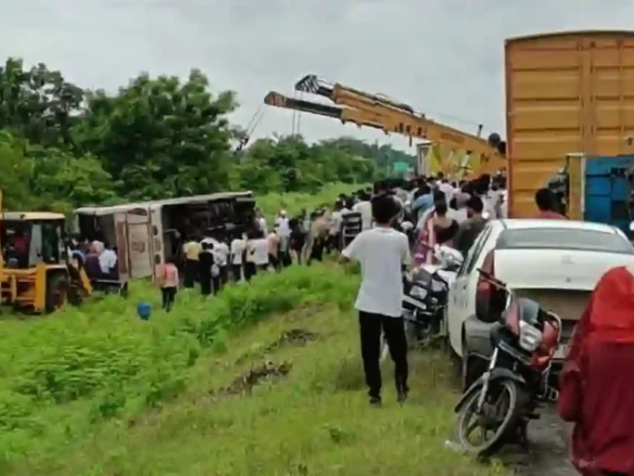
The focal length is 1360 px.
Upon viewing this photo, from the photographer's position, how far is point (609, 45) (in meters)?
18.1

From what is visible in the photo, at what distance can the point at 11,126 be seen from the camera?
49.4 m

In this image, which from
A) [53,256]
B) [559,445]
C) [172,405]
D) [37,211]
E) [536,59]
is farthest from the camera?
[37,211]

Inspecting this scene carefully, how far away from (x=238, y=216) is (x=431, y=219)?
958 inches

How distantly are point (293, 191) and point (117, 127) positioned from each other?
17433mm

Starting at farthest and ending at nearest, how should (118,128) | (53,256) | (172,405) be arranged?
1. (118,128)
2. (53,256)
3. (172,405)

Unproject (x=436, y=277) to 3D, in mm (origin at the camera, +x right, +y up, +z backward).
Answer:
(1158, -388, -13238)

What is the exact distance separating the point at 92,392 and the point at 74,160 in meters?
25.6

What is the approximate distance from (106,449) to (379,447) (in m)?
3.56

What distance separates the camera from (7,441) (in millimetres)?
13921

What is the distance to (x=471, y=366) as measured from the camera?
401 inches

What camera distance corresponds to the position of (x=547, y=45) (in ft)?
58.9

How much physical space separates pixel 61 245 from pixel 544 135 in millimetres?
14797

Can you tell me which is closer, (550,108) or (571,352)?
(571,352)

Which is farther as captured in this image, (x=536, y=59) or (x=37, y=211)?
(x=37, y=211)

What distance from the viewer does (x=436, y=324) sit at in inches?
526

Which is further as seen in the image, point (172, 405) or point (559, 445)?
point (172, 405)

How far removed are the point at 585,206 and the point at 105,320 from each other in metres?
12.9

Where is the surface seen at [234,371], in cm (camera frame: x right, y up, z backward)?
(-102, -164, -1670)

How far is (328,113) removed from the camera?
122 feet

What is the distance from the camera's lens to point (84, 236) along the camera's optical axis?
36265mm

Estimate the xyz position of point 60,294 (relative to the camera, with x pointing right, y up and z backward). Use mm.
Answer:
(-5617, -1239, -29813)

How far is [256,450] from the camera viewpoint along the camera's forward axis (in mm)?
9569
